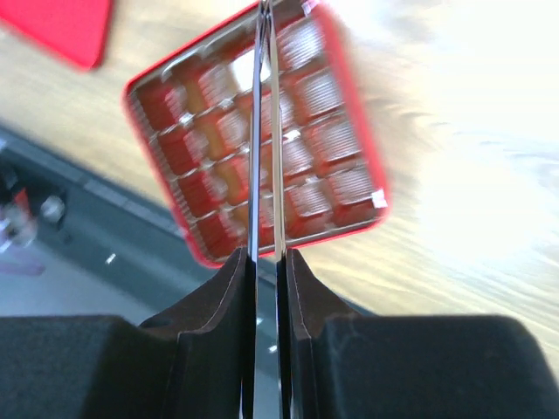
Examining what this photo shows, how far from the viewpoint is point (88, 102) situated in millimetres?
379

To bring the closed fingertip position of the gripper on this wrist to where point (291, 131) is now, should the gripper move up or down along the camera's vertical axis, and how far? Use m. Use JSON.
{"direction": "up", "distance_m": 0.091}

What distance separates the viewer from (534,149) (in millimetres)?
259

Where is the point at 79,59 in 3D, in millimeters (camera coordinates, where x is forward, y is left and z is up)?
(359, 214, 161)

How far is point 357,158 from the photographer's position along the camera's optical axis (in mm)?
299

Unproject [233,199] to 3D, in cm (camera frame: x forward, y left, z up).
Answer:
(32.1, 4.5, 1.1)

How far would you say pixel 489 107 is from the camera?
26.0 cm

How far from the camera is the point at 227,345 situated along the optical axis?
81 mm

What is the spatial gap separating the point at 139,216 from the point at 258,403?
29.0cm

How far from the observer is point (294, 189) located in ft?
1.070

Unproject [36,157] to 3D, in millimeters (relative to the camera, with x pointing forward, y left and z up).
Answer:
(436, 316, 69)

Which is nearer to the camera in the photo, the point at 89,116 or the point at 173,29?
the point at 173,29

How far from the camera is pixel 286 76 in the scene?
29.0 centimetres

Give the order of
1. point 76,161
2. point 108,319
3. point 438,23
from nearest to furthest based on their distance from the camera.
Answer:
point 108,319, point 438,23, point 76,161

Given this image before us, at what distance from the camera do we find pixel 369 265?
33.8 cm

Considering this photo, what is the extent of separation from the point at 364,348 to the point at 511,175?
0.299 metres

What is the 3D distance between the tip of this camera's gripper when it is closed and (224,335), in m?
0.073

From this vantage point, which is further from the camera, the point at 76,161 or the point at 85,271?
the point at 85,271

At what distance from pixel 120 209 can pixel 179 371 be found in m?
0.414

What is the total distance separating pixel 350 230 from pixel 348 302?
121mm

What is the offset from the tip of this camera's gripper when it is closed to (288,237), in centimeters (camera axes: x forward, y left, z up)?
(15.5, -1.2, -0.4)

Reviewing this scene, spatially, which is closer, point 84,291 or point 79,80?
point 79,80

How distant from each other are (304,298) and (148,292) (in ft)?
1.359

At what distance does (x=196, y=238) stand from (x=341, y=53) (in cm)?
20.8

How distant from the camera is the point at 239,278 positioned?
108 mm

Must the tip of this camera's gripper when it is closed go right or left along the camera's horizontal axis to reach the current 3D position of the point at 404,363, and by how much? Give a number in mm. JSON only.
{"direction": "right", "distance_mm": 17}

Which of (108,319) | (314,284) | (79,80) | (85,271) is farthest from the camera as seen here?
(85,271)
